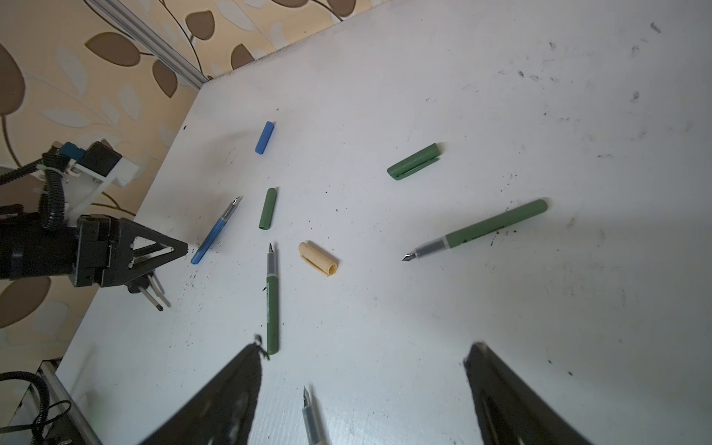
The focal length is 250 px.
With the dark green pen cap near column 424, row 158 as the goal, is the required motion of the thin dark green plastic pen near column 273, row 300 to the left or to the right in the image?
Options: right | left
right
In comparison to the dark green pen cap near column 424, row 158, how is the blue pen near column 218, row 226 placed relative to the camera: closer or farther?
Options: farther | closer
farther
As pictured, are the gripper fingers to the right or the left of the blue pen near column 218, row 226?
Options: right | left
right
With respect to the picture, does the dark green pen cap near column 424, row 158 head down or up to reach the thin dark green plastic pen near column 273, row 300?
Options: down | up
down
